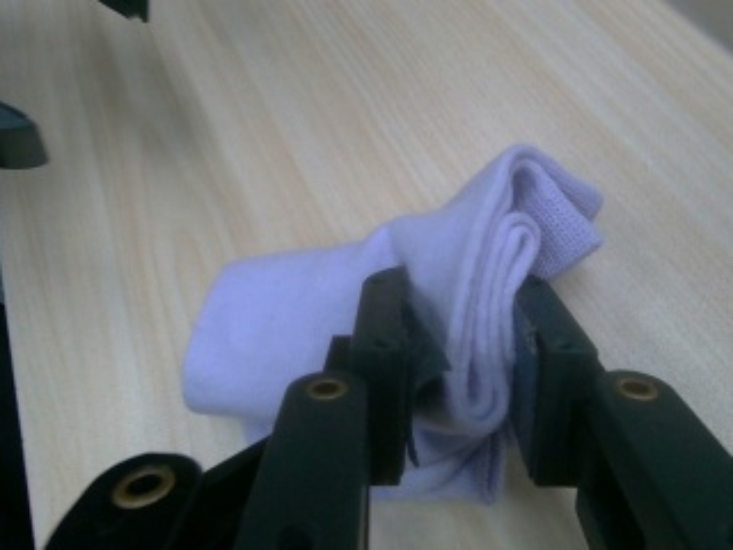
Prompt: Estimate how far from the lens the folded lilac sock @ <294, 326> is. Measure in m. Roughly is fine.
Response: Maybe 0.10 metres.

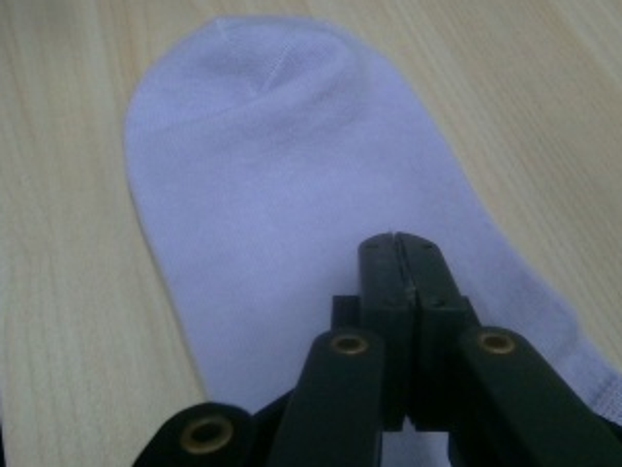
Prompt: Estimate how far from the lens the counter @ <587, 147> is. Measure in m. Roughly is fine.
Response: Maybe 0.13 metres.

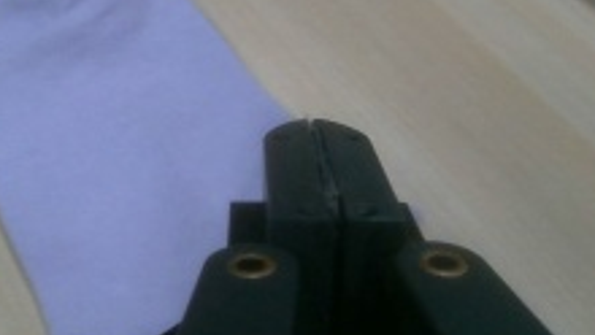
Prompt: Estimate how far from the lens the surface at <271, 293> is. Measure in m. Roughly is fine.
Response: Maybe 0.06 metres.

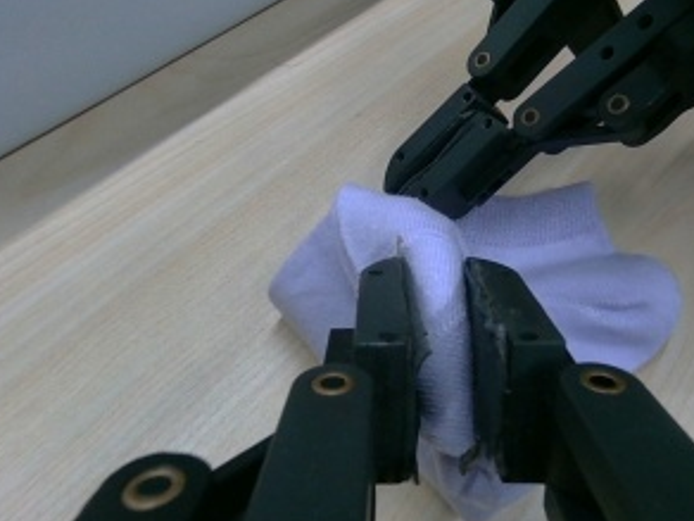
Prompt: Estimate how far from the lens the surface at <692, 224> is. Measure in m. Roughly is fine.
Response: Maybe 0.19 metres.

